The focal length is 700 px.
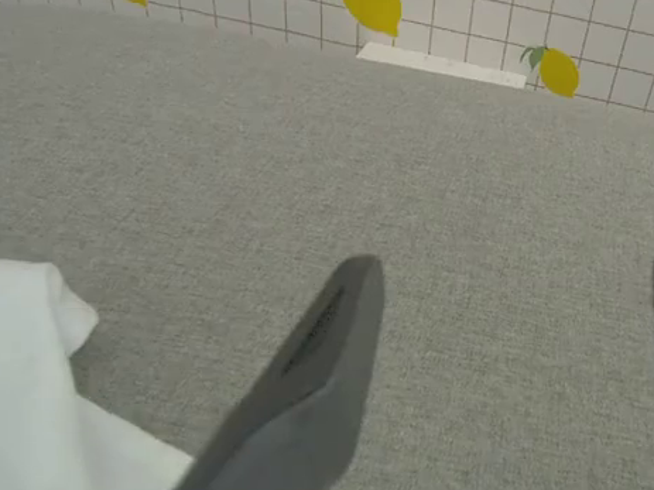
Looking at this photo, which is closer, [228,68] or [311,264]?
[311,264]

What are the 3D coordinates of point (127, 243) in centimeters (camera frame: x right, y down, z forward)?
(-6.7, -0.1, 26.2)

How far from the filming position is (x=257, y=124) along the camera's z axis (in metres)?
0.331

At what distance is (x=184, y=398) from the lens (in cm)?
20.9

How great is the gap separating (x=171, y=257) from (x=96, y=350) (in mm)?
44

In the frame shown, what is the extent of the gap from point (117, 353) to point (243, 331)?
3.6 centimetres

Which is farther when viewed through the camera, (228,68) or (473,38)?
(473,38)

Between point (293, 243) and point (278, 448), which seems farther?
point (293, 243)

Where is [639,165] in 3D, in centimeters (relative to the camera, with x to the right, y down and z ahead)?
(14.9, -3.9, 31.1)

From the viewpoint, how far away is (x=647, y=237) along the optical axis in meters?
0.260

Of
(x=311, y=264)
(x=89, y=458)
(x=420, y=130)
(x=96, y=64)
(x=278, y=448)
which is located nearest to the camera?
(x=278, y=448)

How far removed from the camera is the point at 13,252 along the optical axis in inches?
10.31

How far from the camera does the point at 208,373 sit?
21.6 centimetres

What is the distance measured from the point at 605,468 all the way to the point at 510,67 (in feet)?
2.495

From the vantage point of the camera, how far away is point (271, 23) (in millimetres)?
952

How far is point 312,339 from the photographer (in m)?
0.094

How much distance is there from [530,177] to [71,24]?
286mm

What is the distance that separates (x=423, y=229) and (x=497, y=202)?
1.49 inches

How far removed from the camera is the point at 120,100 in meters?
0.346

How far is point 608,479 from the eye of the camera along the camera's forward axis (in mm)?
180

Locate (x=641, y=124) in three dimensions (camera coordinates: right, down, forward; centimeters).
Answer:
(17.3, -6.7, 35.5)

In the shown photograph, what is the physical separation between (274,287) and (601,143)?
19.1cm

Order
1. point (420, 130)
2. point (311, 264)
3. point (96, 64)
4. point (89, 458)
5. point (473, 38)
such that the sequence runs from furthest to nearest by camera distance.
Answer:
point (473, 38) > point (96, 64) > point (420, 130) > point (311, 264) > point (89, 458)
